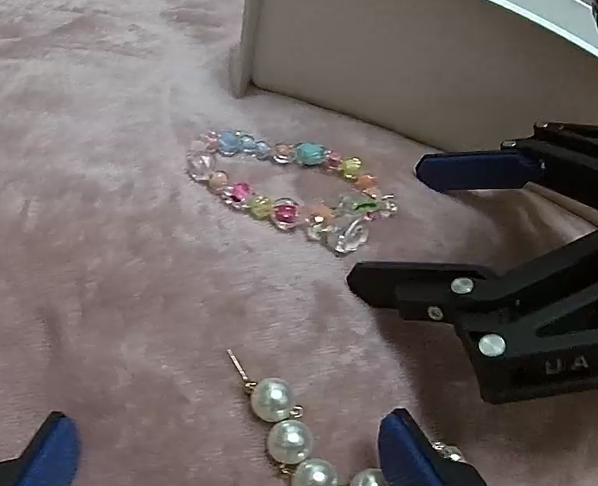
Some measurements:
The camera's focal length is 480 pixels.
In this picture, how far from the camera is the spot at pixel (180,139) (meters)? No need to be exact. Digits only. 0.20
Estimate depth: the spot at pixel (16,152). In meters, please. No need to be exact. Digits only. 0.16
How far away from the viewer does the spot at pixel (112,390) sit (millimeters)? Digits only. 111
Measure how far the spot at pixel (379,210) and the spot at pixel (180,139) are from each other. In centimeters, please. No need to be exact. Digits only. 9
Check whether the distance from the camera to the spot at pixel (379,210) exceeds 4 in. yes
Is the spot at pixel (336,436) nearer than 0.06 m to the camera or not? no
